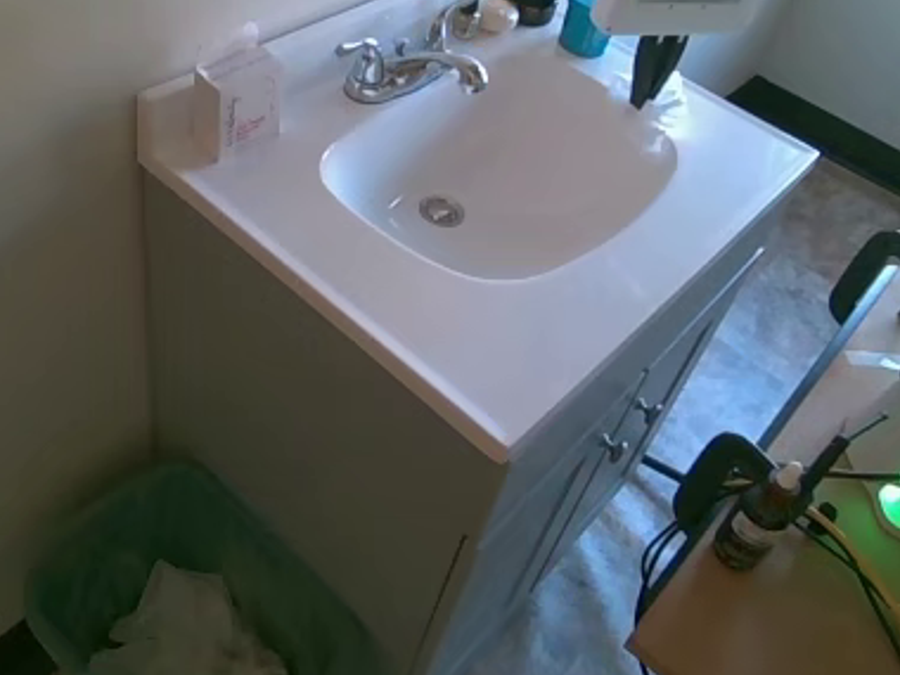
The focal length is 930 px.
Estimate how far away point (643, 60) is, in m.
1.044
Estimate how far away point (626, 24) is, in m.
0.985
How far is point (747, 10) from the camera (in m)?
1.031
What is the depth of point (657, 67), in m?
1.047
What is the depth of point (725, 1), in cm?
101.6
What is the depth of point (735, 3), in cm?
102.0
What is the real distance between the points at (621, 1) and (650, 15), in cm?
4.5
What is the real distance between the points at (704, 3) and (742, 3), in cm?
5.2
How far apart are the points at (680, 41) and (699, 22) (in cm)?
2.9
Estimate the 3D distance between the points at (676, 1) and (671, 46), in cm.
5.9
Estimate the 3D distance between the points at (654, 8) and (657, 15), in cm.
1.0
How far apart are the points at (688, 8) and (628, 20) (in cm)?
7.3
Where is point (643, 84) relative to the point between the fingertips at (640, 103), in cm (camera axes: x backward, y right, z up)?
3.2, -0.7, 1.7
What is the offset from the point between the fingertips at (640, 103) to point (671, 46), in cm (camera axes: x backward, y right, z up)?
5.3, 1.9, 5.6
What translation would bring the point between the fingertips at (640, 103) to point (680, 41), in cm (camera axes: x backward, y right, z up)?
5.2, 3.0, 6.2
